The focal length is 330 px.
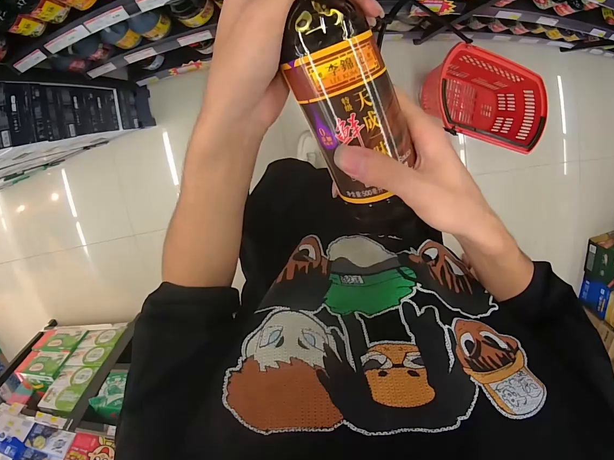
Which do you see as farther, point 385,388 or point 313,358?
point 313,358

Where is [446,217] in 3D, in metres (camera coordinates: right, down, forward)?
(0.101, -0.009, 0.227)

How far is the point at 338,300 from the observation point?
0.979ft

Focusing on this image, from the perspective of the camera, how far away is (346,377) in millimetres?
225

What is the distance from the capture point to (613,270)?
1.199 metres

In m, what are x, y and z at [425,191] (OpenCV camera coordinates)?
(0.081, -0.026, 0.216)

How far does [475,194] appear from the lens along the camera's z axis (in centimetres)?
23.1

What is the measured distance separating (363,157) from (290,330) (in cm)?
15.1

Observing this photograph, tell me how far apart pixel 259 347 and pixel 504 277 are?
23.8 centimetres

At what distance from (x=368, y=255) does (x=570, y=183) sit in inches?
63.42

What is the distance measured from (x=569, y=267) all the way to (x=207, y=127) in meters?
1.994

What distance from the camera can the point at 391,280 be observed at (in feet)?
1.019

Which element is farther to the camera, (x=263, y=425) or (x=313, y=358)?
(x=313, y=358)

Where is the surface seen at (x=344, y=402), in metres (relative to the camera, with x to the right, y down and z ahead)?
(0.025, 0.119, 0.206)

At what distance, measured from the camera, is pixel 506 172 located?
4.117 feet

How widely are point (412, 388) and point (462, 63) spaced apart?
1.147 m

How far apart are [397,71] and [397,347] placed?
3.839 feet

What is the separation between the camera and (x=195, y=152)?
228mm

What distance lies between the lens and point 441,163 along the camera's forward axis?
222mm

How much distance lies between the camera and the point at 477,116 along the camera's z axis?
1182 millimetres
